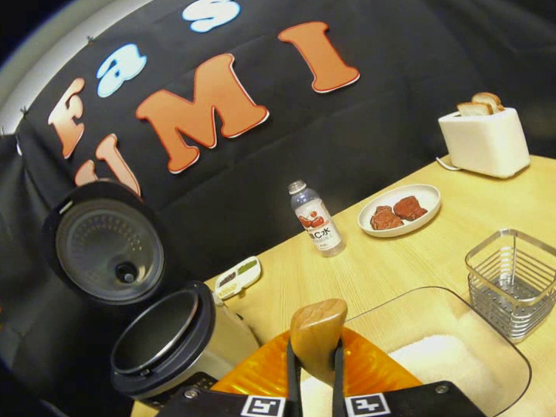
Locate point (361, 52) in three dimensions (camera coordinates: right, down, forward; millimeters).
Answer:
(240, -573, 612)

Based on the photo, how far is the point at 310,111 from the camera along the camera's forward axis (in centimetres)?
69.6

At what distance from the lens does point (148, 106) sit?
0.686 meters

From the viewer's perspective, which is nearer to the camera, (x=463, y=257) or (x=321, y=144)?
(x=463, y=257)

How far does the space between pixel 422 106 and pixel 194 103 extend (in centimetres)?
73.9

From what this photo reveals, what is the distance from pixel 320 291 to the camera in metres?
0.447

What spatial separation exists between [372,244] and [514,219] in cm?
30.6

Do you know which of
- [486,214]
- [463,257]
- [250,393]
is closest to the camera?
[250,393]

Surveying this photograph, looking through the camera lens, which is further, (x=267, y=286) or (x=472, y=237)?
(x=267, y=286)

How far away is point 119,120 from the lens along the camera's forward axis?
700mm

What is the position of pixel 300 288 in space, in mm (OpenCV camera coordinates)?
(45, 192, 499)

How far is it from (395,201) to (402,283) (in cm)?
33.0

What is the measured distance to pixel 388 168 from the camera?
74.3 cm

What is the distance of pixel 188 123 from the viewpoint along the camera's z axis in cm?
71.0

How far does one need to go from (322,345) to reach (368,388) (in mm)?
35

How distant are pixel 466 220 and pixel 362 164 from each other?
0.426 metres

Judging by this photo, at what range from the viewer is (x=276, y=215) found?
0.813m

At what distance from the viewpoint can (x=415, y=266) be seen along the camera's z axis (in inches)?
14.10

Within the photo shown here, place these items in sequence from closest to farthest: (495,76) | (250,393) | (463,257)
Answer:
1. (250,393)
2. (463,257)
3. (495,76)

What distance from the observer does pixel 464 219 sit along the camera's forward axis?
0.377 m

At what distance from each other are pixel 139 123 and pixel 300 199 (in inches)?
25.13

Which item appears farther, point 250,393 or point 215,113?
point 215,113

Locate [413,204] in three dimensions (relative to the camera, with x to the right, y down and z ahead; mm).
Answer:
(317, -15, 521)
